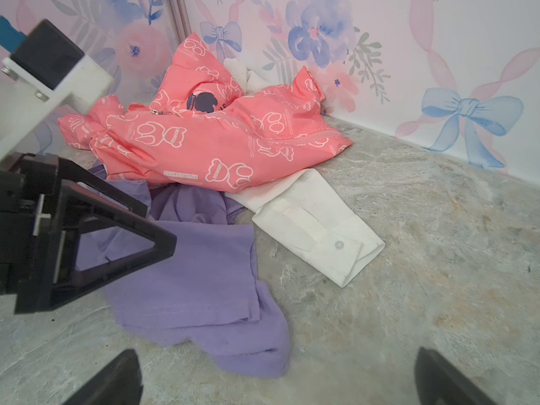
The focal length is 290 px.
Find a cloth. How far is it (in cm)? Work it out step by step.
Location: (302, 213)
Edge pixels: (282, 243), (335, 192)
Size in the image = sqrt((335 - 282)^2 + (243 - 192)^2) = 74 px
Real size ≈ 11.5 cm
Depth = focal length * real size / size in the image = 290 * 11.5 / 74 = 45.1 cm
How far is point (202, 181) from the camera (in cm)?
38.6
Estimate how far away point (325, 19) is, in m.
0.540
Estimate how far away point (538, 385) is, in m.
0.284
